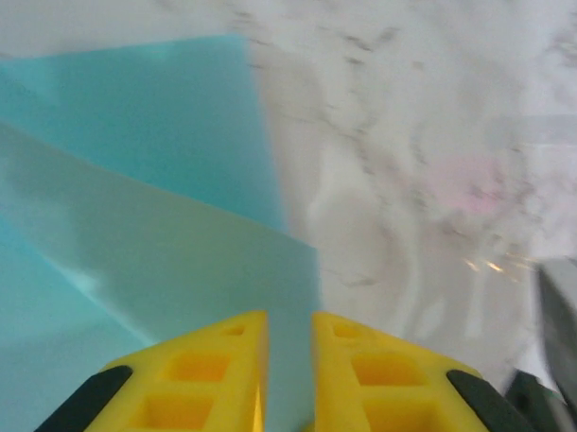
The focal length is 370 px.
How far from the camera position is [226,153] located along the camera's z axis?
0.352ft

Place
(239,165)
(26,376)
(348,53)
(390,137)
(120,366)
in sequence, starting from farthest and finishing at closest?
(390,137) → (348,53) → (239,165) → (26,376) → (120,366)

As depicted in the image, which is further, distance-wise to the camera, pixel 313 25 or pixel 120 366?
pixel 313 25

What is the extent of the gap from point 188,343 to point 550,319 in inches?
4.21

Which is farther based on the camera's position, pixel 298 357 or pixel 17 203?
pixel 298 357

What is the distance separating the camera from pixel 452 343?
214mm

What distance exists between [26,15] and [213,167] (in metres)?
0.052

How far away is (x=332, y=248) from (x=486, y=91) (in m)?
0.131

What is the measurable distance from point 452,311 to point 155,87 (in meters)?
0.191

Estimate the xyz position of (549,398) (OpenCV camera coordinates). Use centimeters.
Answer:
(9.9, 6.9, 14.0)

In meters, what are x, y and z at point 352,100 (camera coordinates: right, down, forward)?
(0.023, -0.042, 0.135)

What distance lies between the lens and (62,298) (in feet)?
0.284

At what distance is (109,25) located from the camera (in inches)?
3.31

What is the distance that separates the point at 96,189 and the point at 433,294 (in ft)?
0.546

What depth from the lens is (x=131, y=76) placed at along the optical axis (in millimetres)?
89

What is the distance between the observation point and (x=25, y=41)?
0.075m

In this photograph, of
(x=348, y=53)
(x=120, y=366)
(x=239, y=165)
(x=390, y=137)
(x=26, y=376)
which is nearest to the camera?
(x=120, y=366)

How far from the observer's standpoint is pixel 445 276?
0.645 feet

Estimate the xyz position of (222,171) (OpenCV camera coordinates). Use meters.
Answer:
(-0.019, -0.013, 0.107)

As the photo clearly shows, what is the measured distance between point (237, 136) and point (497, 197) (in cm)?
18.0

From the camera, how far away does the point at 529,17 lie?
8.38 inches

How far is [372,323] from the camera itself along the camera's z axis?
0.163 meters

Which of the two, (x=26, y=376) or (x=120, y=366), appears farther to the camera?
(x=26, y=376)
